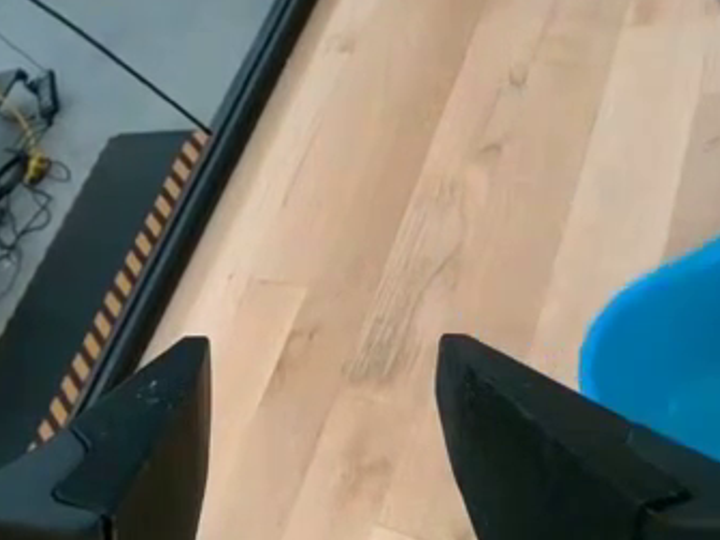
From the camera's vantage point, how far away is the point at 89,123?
97.71 inches

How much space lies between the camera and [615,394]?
17.9 cm

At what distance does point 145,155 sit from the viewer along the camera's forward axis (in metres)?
2.119

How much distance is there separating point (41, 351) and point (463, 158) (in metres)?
1.764

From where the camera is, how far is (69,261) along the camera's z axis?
2.035m

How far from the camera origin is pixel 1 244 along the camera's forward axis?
2359mm

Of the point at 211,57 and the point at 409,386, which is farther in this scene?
the point at 211,57

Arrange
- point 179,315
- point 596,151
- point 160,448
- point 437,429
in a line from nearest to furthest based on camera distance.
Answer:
point 160,448 → point 437,429 → point 596,151 → point 179,315

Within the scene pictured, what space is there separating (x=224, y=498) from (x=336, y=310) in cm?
12.3

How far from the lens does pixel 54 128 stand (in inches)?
102.53

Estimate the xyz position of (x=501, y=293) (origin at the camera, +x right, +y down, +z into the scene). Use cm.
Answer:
(7.1, 1.2, 37.1)

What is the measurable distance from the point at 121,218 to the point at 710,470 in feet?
6.837

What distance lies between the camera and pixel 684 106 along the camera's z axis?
37.7 centimetres

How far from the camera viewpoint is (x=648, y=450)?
0.239 feet

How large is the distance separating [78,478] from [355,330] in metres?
0.341

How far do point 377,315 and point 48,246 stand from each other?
2070 millimetres

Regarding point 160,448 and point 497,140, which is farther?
point 497,140

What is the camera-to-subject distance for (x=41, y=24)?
126.10 inches

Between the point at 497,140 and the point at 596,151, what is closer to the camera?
the point at 596,151

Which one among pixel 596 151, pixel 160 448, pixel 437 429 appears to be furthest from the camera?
pixel 596 151

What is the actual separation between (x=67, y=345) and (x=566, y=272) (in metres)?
1.736

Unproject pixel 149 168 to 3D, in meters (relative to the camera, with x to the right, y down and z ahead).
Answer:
(-0.648, -0.311, 2.069)

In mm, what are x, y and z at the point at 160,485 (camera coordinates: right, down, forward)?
(-21, 23, 72)
